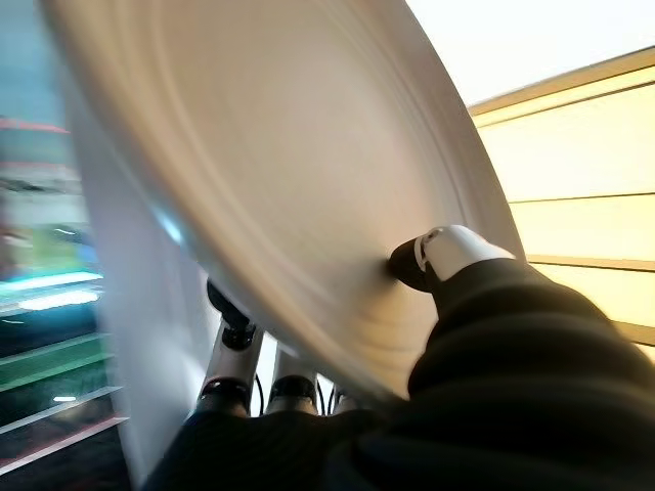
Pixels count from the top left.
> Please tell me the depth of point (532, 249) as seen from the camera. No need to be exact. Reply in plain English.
About 82 centimeters from the camera.
